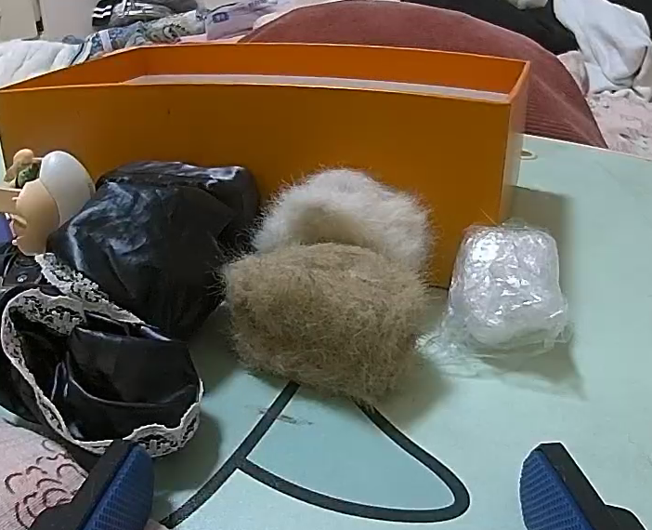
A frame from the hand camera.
Give me the range from the camera to the orange box located at column 264, row 125.
=> 196 mm
the depth at the spot at column 422, row 455?
=> 131 mm
the depth at the spot at column 245, row 101?
=> 195 mm
Tell me how far it is between the spot at column 593, row 343 and the orange box located at column 264, row 125.
=> 132 mm
